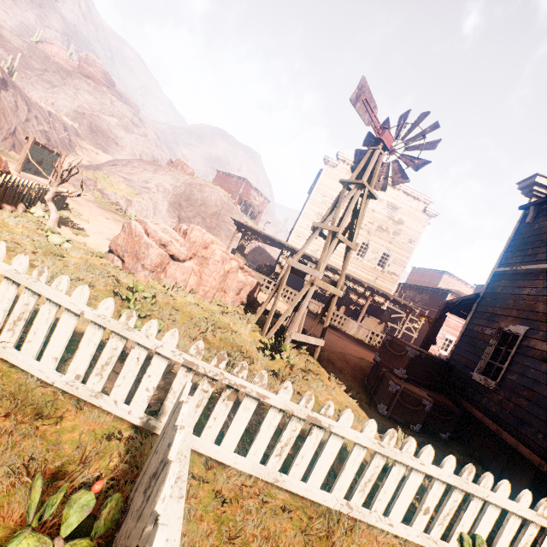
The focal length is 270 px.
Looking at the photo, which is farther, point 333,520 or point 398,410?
point 398,410

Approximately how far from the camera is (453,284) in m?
45.6

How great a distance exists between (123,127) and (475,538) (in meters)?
76.2

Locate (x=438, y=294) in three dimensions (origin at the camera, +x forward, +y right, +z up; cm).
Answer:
(2678, 1619, -205)

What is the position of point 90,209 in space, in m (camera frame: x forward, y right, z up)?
(17.77, -11.91, 4.14)

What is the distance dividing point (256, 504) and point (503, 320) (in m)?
7.98

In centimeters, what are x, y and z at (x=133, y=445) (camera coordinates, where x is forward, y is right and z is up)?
(243, -124, -153)

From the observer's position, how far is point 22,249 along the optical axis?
5645 mm

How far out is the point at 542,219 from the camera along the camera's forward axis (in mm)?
7816

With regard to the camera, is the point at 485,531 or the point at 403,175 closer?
the point at 485,531

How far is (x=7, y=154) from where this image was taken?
90.2 feet

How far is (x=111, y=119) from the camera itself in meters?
58.9

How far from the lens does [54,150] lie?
11.6 meters

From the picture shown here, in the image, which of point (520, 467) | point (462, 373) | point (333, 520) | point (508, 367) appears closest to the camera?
point (333, 520)

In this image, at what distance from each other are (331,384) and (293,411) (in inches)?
185

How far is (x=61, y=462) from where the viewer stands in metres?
2.13

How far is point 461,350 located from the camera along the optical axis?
846 cm

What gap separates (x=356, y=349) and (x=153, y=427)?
1298cm

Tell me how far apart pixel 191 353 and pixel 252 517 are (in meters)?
1.55

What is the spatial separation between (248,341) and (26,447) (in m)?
5.38

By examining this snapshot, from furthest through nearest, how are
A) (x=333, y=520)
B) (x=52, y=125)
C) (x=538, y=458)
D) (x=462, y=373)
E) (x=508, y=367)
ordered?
(x=52, y=125), (x=462, y=373), (x=508, y=367), (x=538, y=458), (x=333, y=520)

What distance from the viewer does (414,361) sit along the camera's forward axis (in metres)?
7.20

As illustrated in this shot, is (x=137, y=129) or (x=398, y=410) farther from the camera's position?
(x=137, y=129)
